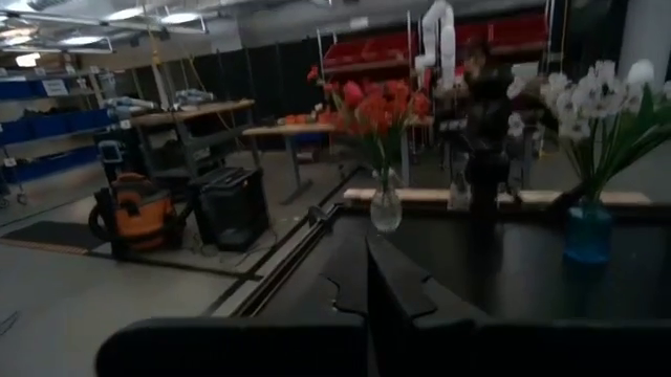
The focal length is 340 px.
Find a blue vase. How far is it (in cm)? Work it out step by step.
Pixel: (590, 220)
Edge pixels: (586, 263), (590, 201)
Apparent span = sqrt((590 - 586)^2 + (263 - 201)^2) = 62 px
Physical span ≈ 10.9 cm
Distance = focal length * physical span / apparent span = 340 * 10.9 / 62 = 59.8 cm
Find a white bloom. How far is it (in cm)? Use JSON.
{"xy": [516, 124], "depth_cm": 59.4}
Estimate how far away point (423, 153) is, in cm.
416.6
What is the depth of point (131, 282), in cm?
232.4
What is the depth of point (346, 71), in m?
3.978
